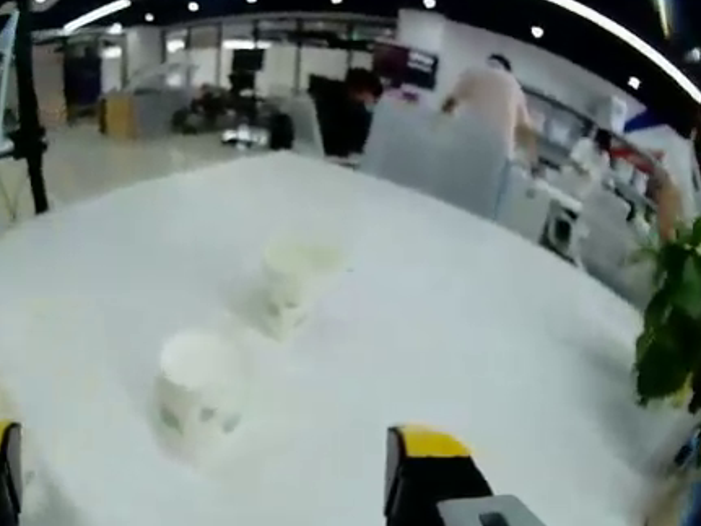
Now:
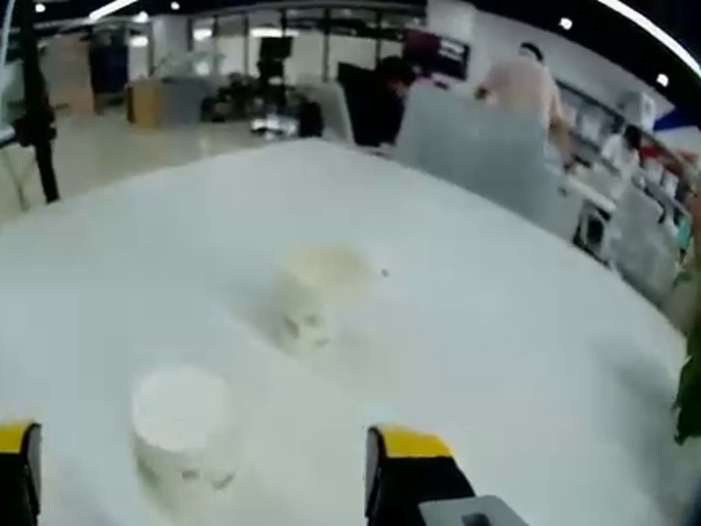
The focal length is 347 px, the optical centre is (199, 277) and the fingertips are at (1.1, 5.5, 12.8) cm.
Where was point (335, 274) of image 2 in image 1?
[313, 263]
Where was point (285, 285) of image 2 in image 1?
[267, 275]
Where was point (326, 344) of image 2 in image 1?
[303, 323]
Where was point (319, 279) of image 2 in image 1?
[298, 266]
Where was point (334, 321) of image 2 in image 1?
[310, 306]
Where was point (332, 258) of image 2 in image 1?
[309, 250]
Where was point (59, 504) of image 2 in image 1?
[75, 467]
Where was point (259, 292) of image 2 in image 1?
[243, 284]
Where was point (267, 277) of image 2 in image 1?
[250, 270]
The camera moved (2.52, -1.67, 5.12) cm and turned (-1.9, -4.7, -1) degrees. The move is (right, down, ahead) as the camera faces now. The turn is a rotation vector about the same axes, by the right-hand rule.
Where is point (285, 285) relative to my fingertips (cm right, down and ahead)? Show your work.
In image 1: (267, 275)
Lens distortion: small
Corrected for the turn = (267, 275) rotated by (1.9, 4.7, 1) degrees = (297, 265)
Disparity in y = 265 - 285 = -20 px
Pixels from centre = 265 - 277 = -12 px
Depth = (focal length · move down - pixels from centre · move ahead) / disparity = (347 · (-1.67) - (-12) · 5.12) / (-20) = (-579.49 - (-61.44)) / (-20) = -518.05 / (-20) = 25.9 cm
Right of the camera ≈ 6.6 cm
Down from the camera ≈ 0.6 cm
From the fingertips = (right, down, depth) - fingertips = (6.6, 0.6, 25.9) - (1.1, 5.5, 12.8) = (5.5, -4.9, 13.1) cm
Between the fingers? no
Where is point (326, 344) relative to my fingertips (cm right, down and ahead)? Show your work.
In image 1: (303, 323)
Lens distortion: too large to triangulate
Estimated depth ≈ 26.6 cm
Right of the camera ≈ 10.3 cm
Down from the camera ≈ 5.4 cm
From the fingertips = (right, down, depth) - fingertips = (10.3, 5.4, 26.6) - (1.1, 5.5, 12.8) = (9.2, -0.1, 13.8) cm
Between the fingers? no
